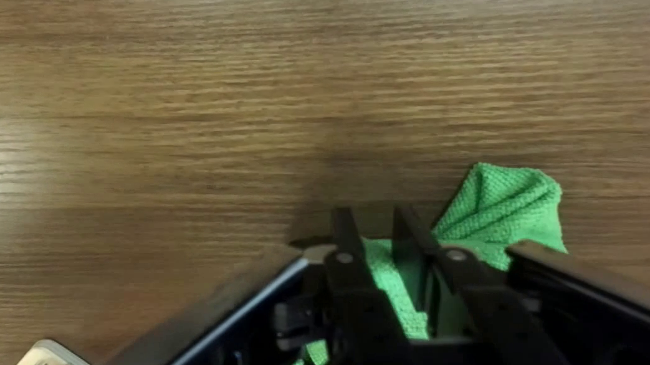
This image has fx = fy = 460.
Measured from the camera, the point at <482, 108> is 218 millimetres away.
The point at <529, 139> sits 223 millimetres from the camera.
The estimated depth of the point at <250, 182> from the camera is 227 millimetres.
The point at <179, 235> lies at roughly 234 millimetres from the camera.
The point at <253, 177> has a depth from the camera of 226 millimetres.
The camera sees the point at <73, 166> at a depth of 223 millimetres.
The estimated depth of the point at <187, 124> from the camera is 218 millimetres.
